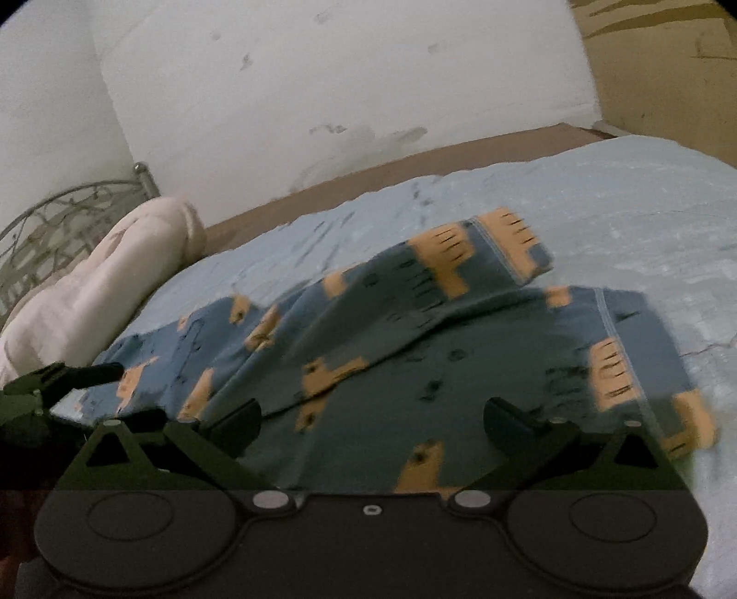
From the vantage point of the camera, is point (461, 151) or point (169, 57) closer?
point (461, 151)

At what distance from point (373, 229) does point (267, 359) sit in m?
0.274

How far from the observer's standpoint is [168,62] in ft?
4.004

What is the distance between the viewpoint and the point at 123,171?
1.544 meters

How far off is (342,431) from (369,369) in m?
0.051

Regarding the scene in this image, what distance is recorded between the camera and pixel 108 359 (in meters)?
0.420

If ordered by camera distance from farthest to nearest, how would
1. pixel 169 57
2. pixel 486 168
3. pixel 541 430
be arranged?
pixel 169 57 → pixel 486 168 → pixel 541 430

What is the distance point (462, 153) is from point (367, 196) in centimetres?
60.0

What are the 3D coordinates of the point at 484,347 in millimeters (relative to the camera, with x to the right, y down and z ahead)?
(68, 19, 199)

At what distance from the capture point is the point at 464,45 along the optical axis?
0.999 meters

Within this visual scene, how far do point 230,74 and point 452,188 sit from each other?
1.457m

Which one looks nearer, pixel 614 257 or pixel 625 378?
pixel 625 378

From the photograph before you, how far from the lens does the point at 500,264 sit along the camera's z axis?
0.241 m

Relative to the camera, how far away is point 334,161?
56.51 inches

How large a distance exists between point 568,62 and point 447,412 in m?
1.484

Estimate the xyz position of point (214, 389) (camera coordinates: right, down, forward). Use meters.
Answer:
(-0.134, 0.063, 0.270)

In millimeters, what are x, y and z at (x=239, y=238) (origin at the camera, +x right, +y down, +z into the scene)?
(-468, -275, 1145)

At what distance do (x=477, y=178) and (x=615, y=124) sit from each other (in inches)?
37.51

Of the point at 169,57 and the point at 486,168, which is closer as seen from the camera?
the point at 486,168

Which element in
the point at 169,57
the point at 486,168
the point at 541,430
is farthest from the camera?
the point at 169,57

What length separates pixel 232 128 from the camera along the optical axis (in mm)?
1418

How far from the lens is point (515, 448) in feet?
0.338

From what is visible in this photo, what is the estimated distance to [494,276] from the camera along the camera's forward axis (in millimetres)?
240
